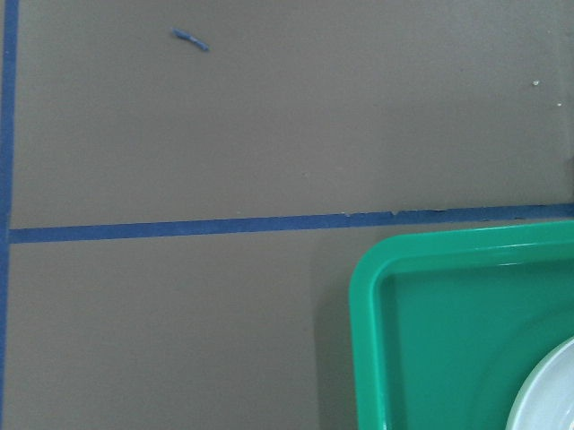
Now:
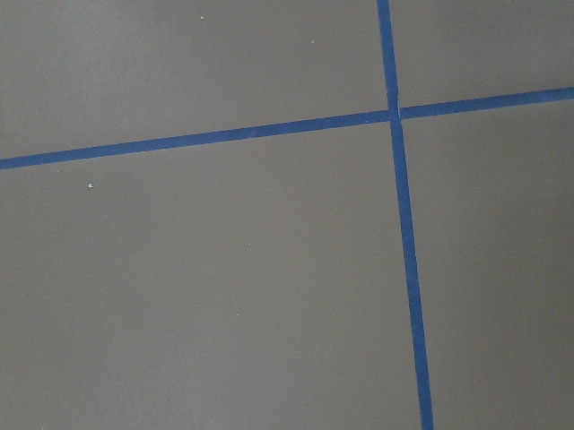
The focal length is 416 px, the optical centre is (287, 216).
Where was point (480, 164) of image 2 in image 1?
[97, 306]
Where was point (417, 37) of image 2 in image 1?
[40, 144]
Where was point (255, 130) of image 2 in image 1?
out of view
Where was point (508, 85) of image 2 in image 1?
[140, 212]
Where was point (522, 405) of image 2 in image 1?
out of view
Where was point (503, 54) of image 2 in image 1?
[138, 174]
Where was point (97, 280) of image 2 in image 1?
out of view
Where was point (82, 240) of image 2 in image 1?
out of view
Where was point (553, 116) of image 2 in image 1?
[188, 254]
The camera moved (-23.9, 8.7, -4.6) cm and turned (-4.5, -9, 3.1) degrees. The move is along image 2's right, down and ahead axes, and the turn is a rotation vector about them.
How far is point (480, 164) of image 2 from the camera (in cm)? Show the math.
In image 1: (97, 306)
Lens distortion: small
Without the rotation = (97, 306) rotated by (4.5, 9, -3.1) degrees = (177, 276)
Shift in x = 177 - 480 = -303 px
Pixels from centre = 177 - 287 = -110 px
Depth = (focal length · move right - pixels from centre · move ahead) / shift = (416 · (-23.9) - (-110) · (-4.6)) / (-303) = (-9942.4 - 506) / (-303) = -10448.4 / (-303) = 34.5 cm
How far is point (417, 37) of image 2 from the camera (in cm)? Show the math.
In image 1: (40, 144)
Lens distortion: small
Without the rotation = (40, 144) rotated by (4.5, 9, -3.1) degrees = (115, 128)
Shift in x = 115 - 417 = -302 px
Pixels from centre = 115 - 287 = -172 px
Depth = (focal length · move right - pixels from centre · move ahead) / shift = (416 · (-23.9) - (-172) · (-4.6)) / (-302) = (-9942.4 - 791.2) / (-302) = -10733.6 / (-302) = 35.5 cm
